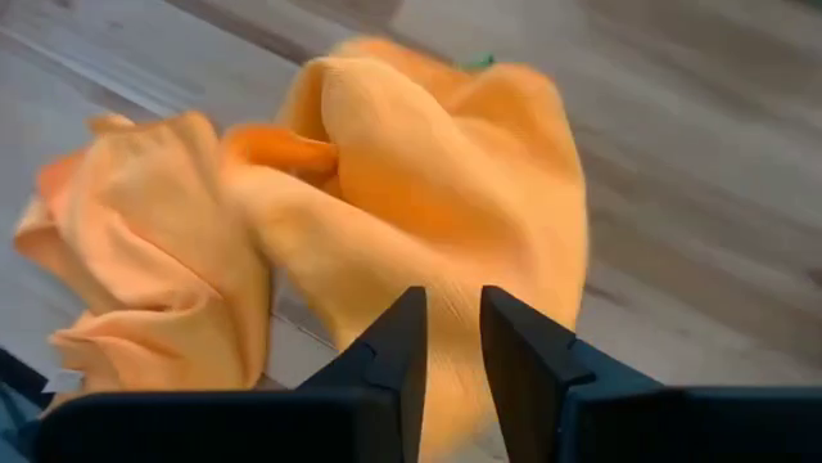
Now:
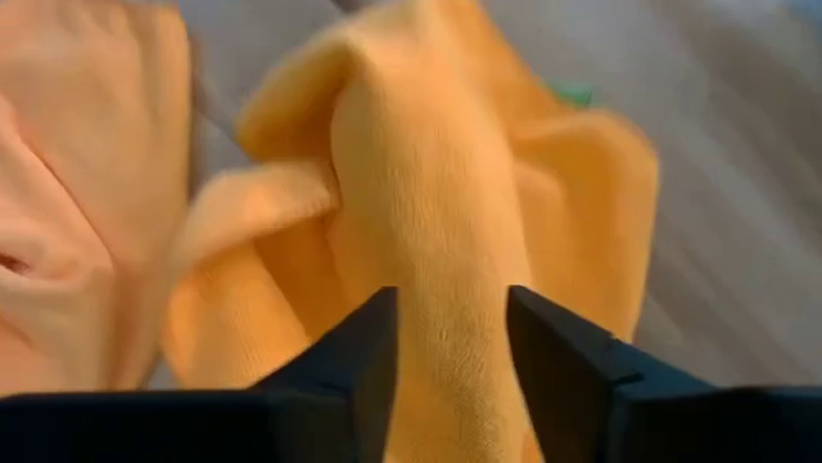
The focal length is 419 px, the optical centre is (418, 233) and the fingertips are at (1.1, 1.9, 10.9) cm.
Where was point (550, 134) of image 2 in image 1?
[470, 94]
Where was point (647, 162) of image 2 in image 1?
[547, 86]
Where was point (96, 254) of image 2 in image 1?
[207, 289]
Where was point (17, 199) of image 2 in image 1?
[146, 271]
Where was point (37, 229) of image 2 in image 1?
[166, 285]
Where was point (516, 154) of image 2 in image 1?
[453, 114]
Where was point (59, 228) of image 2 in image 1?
[179, 281]
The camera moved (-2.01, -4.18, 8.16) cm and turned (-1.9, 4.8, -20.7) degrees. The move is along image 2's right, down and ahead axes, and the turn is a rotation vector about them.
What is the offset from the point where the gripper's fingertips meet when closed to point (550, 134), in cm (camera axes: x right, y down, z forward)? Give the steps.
In image 1: (470, 94)
Lens distortion: small
With the camera's turn undone = (470, 94) rotated by (1.9, -4.8, 20.7) degrees = (484, 102)
Parallax in x = 484 - 550 = -66 px
Pixels from centre = 484 - 418 = 66 px
Depth = (focal length * move right - pixels from centre * move ahead) / parallax = (419 * (-2.01) - 66 * 8.16) / (-66) = (-842.19 - 538.56) / (-66) = -1380.75 / (-66) = 20.9 cm
Right of the camera = (x - centre x) * depth / focal length = (550 - 418) * 20.9 / 419 = 6.6 cm
Down from the camera = (y - centre y) * depth / focal length = (134 - 233) * 20.9 / 419 = -4.9 cm
From the fingertips = (right, down, depth) - fingertips = (6.6, -4.9, 20.9) - (1.1, 1.9, 10.9) = (5.5, -6.8, 10.0) cm
Is that point where the fingertips would close? no
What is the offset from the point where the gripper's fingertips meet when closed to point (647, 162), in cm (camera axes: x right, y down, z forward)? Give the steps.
In image 1: (547, 86)
Lens distortion: small
With the camera's turn undone = (547, 86) rotated by (1.9, -4.8, 20.7) degrees = (556, 123)
Parallax in x = 556 - 647 = -91 px
Pixels from centre = 556 - 418 = 138 px
Depth = (focal length * move right - pixels from centre * move ahead) / parallax = (419 * (-2.01) - 138 * 8.16) / (-91) = (-842.19 - 1126.08) / (-91) = -1968.27 / (-91) = 21.6 cm
Right of the camera ≈ 12.0 cm
Down from the camera ≈ -3.7 cm
From the fingertips = (right, down, depth) - fingertips = (12.0, -3.7, 21.6) - (1.1, 1.9, 10.9) = (10.9, -5.6, 10.7) cm
Is that point where the fingertips would close? no
